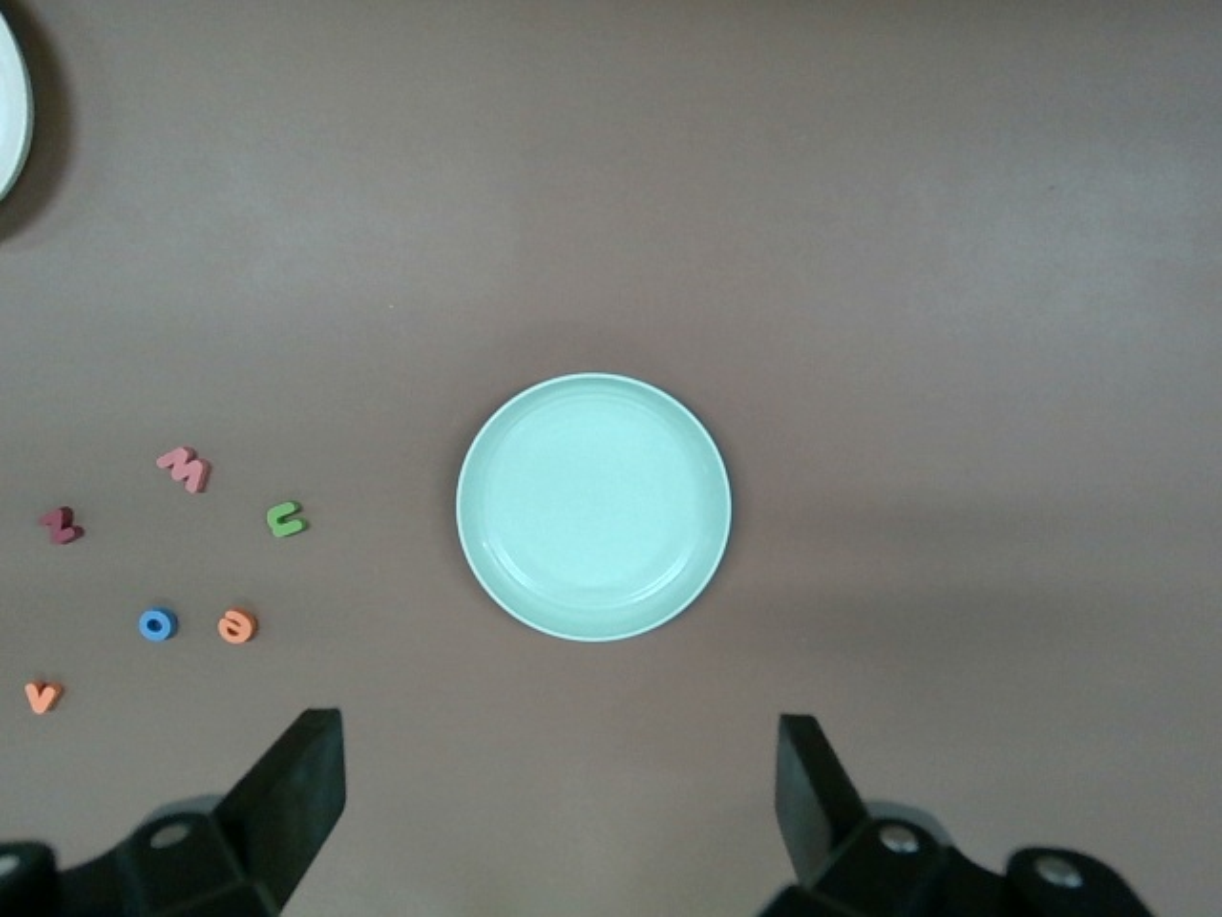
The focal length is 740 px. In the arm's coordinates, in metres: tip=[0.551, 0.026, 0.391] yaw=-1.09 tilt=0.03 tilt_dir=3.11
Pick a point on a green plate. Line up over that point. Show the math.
Green plate: at (594, 505)
Spot straight below the gripper: (602, 468)
Gap right in the picture ≈ -0.007 m
Gap up in the picture ≈ -0.028 m
Picture right, in the arm's axes = (cos(yaw), sin(yaw)) = (cos(-1.09), sin(-1.09)) = (0.462, -0.887)
Picture up, in the arm's axes = (-sin(yaw), cos(yaw)) = (0.887, 0.462)
Move = gap right × picture right + gap up × picture up = -0.007 × (0.462, -0.887) + (-0.028) × (0.887, 0.462) = (-0.028, -0.007) m
Target = tip + move = (0.551, 0.026) + (-0.028, -0.007) = (0.523, 0.019) m
Distance to move = √((-0.028)² + (-0.007)²) = 0.029 m
Lined up to begin with (within 0.02 m)? 0.029 ≥ 0.02, so no
